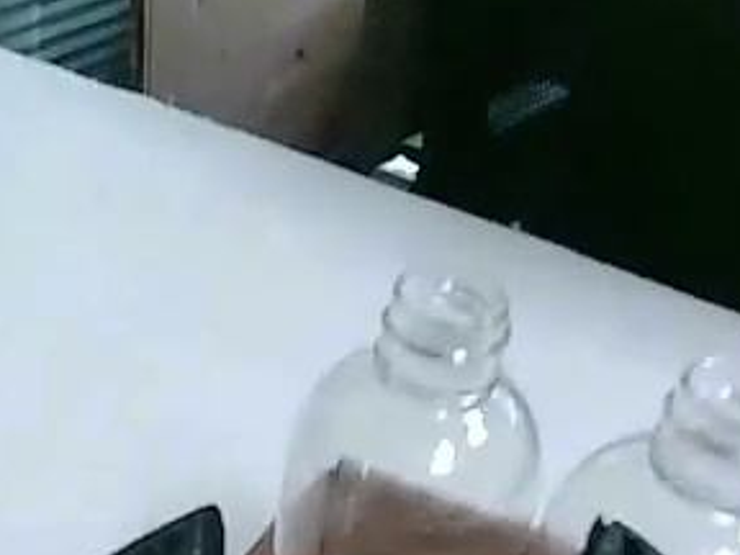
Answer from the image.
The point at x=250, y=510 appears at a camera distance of 31 cm.
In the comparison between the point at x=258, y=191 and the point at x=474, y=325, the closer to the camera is the point at x=474, y=325.
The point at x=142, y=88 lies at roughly 112 cm from the camera.
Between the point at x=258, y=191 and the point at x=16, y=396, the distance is 16 cm.
